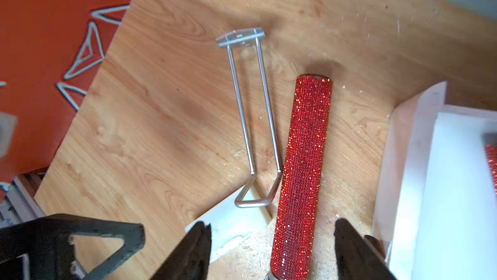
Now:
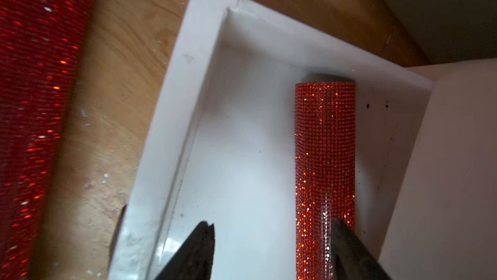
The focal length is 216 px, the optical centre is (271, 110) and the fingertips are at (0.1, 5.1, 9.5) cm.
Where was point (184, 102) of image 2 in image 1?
[418, 170]
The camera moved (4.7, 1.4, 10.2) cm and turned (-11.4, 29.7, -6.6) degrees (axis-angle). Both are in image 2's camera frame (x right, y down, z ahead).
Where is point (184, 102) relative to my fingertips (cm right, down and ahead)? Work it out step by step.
Match in image 1: (418, 170)
Lens distortion: small
Corrected for the turn = (418, 170) rotated by (11.4, -29.7, 6.6) degrees = (282, 126)
Parallax in x = 282 − 184 = 98 px
Pixels from centre = 282 − 271 = 11 px
Depth = (focal length × move right − pixels from centre × move ahead) / parallax = (216 × 4.7 − 11 × 10.2) / 98 = (1015.2 − 112.2) / 98 = 903 / 98 = 9.2 cm
Right of the camera = (x − centre x) × depth / focal length = (184 − 271) × 9.2 / 216 = -3.7 cm
Down from the camera = (y − centre y) × depth / focal length = (102 − 110) × 9.2 / 216 = -0.3 cm
From the fingertips = (right, down, depth) − fingertips = (-3.7, -0.3, 9.2) − (0.1, 5.1, 9.5) = (-3.8, -5.4, -0.3) cm
Between the fingers? no
